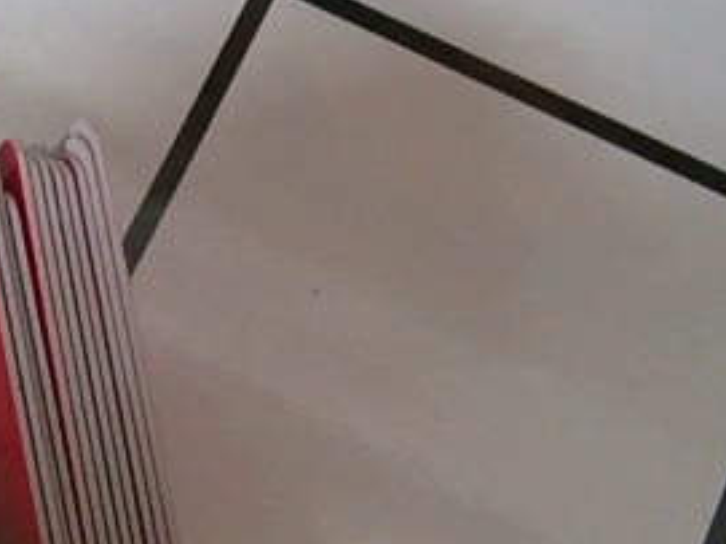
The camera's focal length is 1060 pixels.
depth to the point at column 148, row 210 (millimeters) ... 165
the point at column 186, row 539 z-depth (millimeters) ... 156
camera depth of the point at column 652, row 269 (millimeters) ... 178
